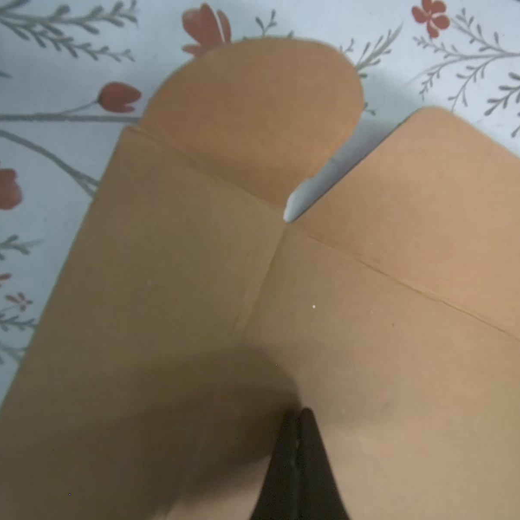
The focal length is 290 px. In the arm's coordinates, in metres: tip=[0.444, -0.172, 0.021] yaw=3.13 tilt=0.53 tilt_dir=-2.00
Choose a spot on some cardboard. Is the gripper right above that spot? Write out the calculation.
Cardboard: at (437, 311)
Where the gripper would land: (295, 421)
Offset right in the picture ≈ 0.054 m
Offset up in the picture ≈ 0.033 m
Picture right, in the arm's axes = (cos(yaw), sin(yaw)) = (cos(3.13), sin(3.13)) = (-1.000, 0.012)
Picture up, in the arm's axes = (-sin(yaw), cos(yaw)) = (-0.012, -1.000)
Move = offset right × picture right + offset up × picture up = 0.054 × (-1.000, 0.012) + 0.033 × (-0.012, -1.000) = (-0.054, -0.032) m
Target = tip + move = (0.444, -0.172) + (-0.054, -0.032) = (0.390, -0.204) m
Distance to move = √((-0.054)² + (-0.032)²) = 0.063 m
Lined up (within 0.02 m)? 0.063 ≥ 0.02, so no
